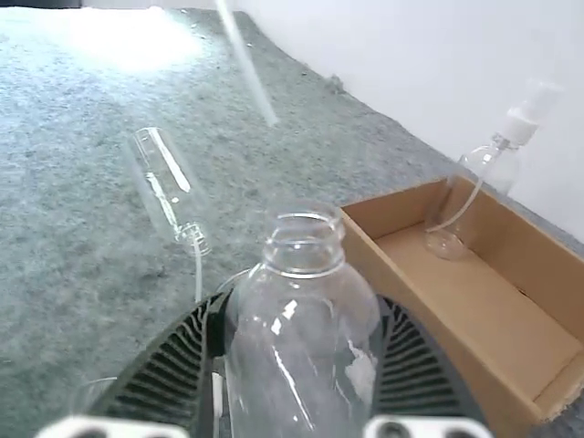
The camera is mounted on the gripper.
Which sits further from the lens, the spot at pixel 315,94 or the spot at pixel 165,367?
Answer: spot at pixel 315,94
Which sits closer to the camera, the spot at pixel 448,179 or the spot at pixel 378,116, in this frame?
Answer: spot at pixel 448,179
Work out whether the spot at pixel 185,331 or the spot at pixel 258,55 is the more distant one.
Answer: spot at pixel 258,55
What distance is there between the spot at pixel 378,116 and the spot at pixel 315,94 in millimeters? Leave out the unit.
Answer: 90
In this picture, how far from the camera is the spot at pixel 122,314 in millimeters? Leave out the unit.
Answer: 232
